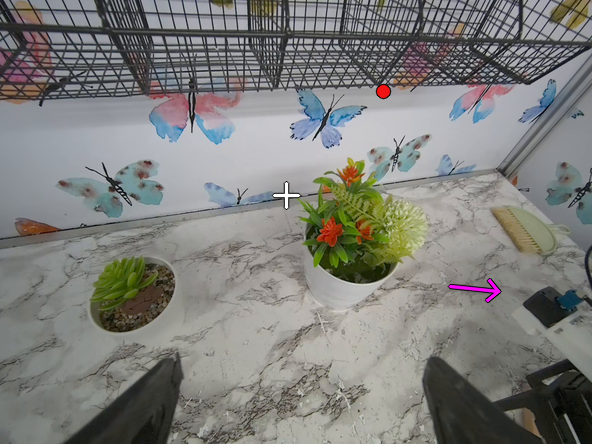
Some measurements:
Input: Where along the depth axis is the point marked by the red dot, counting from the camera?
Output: It's roughly 17 in from the lens.
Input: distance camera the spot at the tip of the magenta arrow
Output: The depth is 17 in.
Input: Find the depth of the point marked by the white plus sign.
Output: The point marked by the white plus sign sits about 21 in away.
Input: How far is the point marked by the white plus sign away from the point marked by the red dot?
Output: Roughly 10 in in a straight line.
